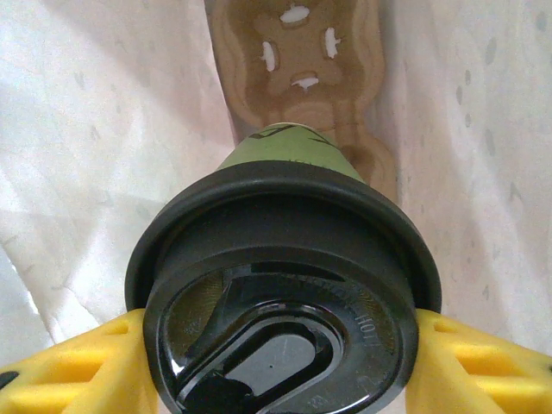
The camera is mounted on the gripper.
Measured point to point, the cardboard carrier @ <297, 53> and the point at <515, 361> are 22.9 centimetres apart.
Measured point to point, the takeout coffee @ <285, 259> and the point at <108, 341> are 4.5 centimetres apart.
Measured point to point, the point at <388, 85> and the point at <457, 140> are 9.8 centimetres apart.
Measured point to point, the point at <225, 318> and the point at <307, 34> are 21.7 centimetres apart.
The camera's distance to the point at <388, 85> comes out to 23.1 centimetres.
